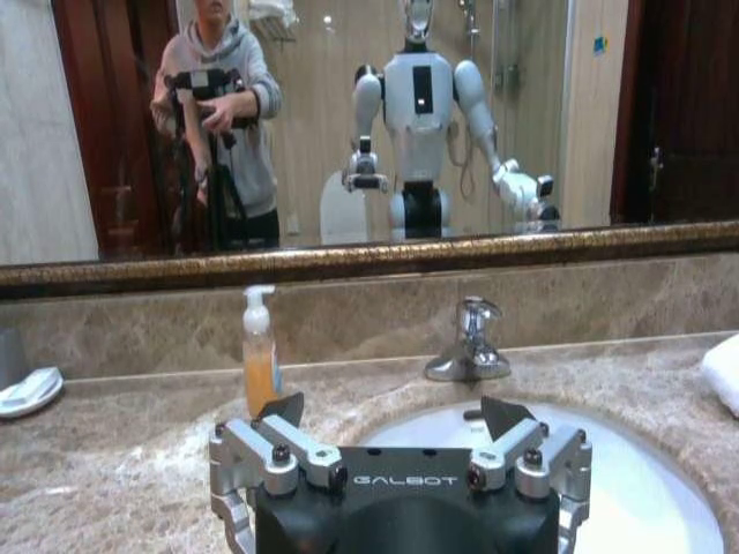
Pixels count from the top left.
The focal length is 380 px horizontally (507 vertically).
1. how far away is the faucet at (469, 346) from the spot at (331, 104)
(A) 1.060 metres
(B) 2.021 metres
B
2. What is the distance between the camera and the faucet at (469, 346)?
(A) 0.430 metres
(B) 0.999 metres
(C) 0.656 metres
C
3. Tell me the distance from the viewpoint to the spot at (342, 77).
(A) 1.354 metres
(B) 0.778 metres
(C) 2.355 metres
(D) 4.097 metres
C
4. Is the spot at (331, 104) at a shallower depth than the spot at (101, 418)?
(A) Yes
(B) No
B
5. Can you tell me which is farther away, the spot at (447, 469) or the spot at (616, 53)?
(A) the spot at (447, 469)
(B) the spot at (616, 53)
B
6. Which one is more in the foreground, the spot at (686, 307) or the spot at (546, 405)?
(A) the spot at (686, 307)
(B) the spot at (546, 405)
B
